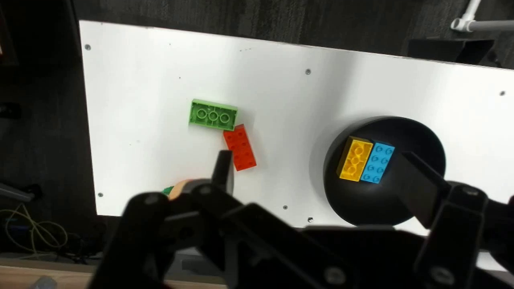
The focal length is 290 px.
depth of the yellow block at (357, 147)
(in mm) The camera is 434 millimetres from the yellow block at (357, 147).
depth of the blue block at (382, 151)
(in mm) The camera is 437 millimetres from the blue block at (382, 151).
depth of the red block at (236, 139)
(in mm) The camera is 427 millimetres from the red block at (236, 139).
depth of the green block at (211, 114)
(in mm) The camera is 419 millimetres from the green block at (211, 114).
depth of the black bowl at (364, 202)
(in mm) The camera is 463 millimetres from the black bowl at (364, 202).
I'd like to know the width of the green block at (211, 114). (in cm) Close to 3.5 centimetres.
